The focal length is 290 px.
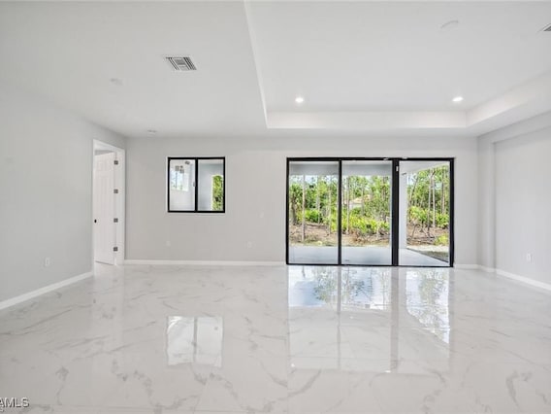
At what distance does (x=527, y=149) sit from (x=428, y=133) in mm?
1496

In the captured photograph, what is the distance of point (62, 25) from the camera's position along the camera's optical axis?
2.30 metres

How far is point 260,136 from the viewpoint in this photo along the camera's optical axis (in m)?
5.91

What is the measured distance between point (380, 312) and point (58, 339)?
326cm

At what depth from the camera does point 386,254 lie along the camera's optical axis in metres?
6.38

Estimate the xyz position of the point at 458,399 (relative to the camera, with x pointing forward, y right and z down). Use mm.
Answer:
(1839, 1149, 1210)

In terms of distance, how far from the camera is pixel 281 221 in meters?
5.94

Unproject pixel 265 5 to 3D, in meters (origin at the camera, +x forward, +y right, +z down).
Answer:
(2.41, -0.08, -1.68)

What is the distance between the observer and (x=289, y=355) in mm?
2350

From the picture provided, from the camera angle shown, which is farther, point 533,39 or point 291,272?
point 291,272

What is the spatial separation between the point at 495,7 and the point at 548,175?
3242mm

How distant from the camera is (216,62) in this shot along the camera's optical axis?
290 cm

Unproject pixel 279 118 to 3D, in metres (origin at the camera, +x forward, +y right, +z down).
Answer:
(5.36, 0.08, -1.64)

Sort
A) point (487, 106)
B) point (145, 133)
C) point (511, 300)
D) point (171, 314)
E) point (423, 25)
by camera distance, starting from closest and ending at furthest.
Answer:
point (423, 25) < point (171, 314) < point (511, 300) < point (487, 106) < point (145, 133)

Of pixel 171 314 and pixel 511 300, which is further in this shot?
pixel 511 300

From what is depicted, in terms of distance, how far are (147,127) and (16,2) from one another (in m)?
3.24

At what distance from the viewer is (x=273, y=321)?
3063 millimetres

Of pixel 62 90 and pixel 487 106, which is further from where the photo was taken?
pixel 487 106

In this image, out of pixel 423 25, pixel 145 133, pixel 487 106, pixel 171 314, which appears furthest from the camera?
pixel 145 133

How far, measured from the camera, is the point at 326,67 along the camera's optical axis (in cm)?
353

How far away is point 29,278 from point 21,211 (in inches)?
34.3

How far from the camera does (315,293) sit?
13.5 ft

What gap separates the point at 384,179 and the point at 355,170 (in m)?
0.63
